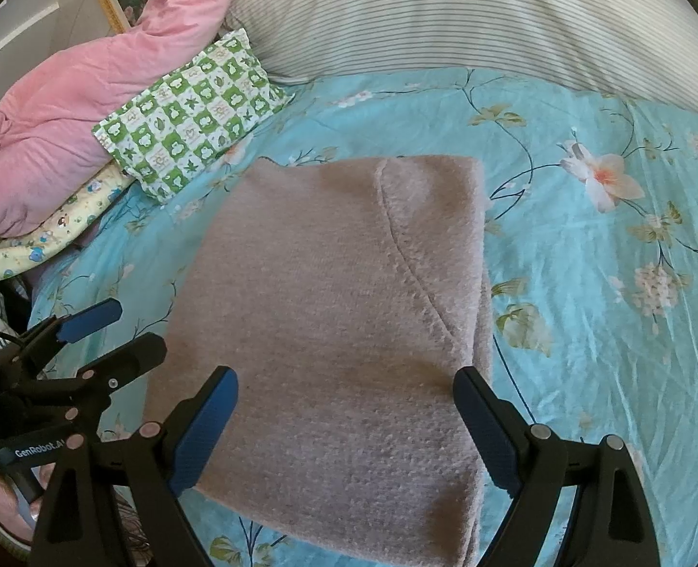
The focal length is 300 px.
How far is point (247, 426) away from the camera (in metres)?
0.141

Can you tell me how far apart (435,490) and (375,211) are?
0.165m

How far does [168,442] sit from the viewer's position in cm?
6.0

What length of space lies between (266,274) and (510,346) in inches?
6.37

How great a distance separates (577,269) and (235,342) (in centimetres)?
24.7

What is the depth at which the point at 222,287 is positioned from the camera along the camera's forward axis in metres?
0.190

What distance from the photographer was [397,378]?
0.436 ft

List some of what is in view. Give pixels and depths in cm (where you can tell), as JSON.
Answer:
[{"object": "turquoise floral bedsheet", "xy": [613, 307]}, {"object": "folded pinkish-beige knit garment", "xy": [342, 355], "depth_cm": 14.6}]

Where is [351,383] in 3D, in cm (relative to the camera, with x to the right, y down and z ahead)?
(0.1, 4.8, 13.8)

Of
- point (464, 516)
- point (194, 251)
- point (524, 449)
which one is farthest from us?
point (194, 251)

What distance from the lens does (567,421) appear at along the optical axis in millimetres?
125

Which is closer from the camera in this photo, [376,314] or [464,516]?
[464,516]

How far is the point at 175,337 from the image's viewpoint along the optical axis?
18.1cm

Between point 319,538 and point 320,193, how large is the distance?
0.744 feet

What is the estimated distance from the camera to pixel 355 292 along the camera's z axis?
0.163 m

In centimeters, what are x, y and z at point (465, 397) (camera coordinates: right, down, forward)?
(4.3, 4.1, 9.8)

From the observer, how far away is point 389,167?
0.714 feet

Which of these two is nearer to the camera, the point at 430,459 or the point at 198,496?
the point at 430,459
